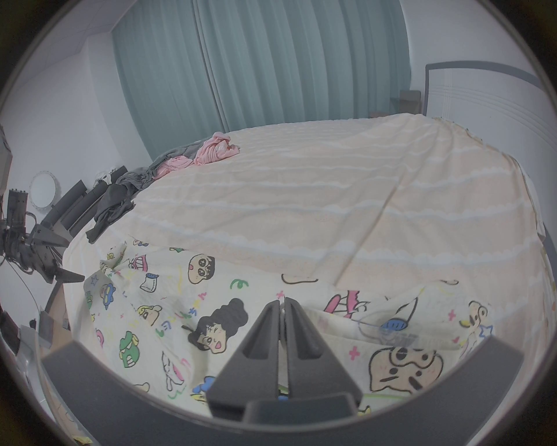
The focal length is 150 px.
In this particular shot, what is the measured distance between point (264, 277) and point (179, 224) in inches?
8.68

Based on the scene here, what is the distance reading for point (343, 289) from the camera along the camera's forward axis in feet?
0.422

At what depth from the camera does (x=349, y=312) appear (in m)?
0.107

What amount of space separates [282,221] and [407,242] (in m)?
0.168

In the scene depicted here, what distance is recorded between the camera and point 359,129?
1.803ft

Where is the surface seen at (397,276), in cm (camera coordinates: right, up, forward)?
(12.2, -5.4, 12.4)

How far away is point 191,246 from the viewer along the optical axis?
0.692ft

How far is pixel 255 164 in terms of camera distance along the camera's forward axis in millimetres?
408

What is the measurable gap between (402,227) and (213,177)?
44.4 cm

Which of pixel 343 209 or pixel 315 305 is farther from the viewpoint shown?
pixel 343 209

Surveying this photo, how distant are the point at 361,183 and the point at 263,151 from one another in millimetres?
376

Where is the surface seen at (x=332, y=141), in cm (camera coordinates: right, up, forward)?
(16.8, 25.3, 41.4)

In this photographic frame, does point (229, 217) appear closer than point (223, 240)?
No

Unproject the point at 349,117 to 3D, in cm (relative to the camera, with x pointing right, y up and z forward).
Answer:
(61.3, 91.9, 105.8)

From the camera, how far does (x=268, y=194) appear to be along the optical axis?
0.278 m

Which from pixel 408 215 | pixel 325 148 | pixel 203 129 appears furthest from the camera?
pixel 203 129

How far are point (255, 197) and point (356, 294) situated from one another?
8.87 inches

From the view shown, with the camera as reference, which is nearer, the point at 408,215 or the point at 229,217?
the point at 408,215

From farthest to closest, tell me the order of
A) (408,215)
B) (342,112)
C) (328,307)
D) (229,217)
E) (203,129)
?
(203,129)
(342,112)
(229,217)
(408,215)
(328,307)

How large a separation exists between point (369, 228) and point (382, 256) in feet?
0.129

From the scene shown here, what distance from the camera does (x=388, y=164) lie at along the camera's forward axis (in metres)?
0.275

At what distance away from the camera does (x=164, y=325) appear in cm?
10.6

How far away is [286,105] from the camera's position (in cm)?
110.8
